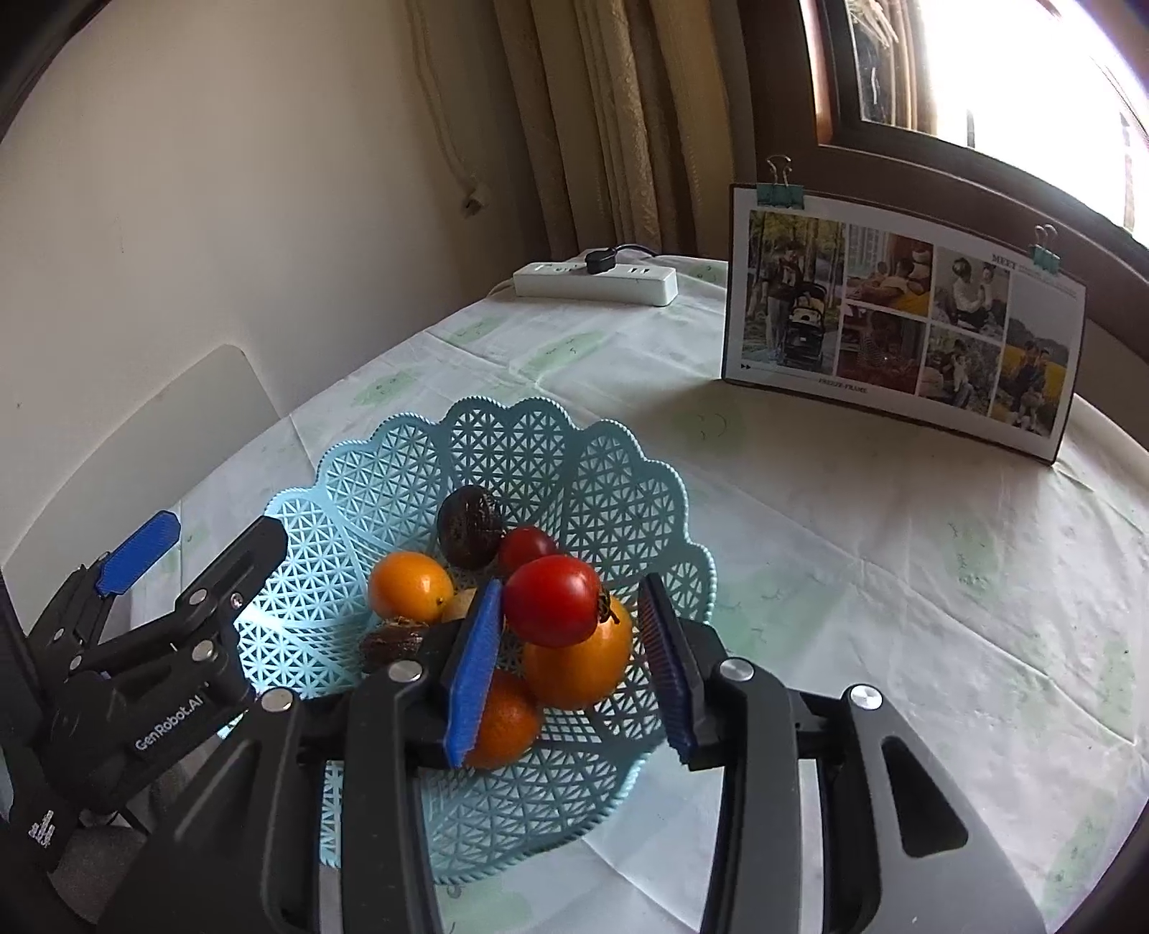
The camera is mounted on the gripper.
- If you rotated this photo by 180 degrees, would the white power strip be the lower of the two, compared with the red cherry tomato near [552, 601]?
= yes
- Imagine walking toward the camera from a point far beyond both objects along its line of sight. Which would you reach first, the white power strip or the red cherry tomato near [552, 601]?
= the white power strip
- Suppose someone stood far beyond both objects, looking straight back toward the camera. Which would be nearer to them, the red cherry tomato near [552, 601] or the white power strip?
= the white power strip
